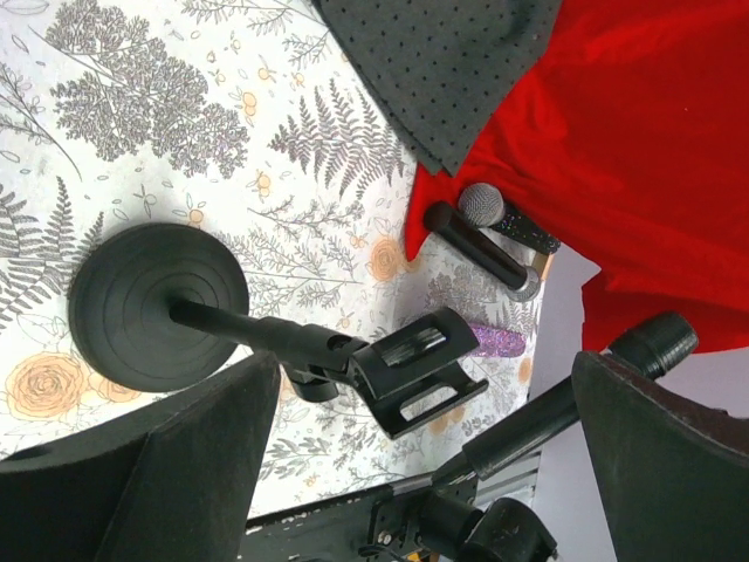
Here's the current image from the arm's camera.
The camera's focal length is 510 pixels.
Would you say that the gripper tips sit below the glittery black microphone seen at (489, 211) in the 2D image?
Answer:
yes
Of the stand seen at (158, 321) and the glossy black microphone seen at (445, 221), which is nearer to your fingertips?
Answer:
the stand
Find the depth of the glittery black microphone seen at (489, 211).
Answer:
55.9 cm
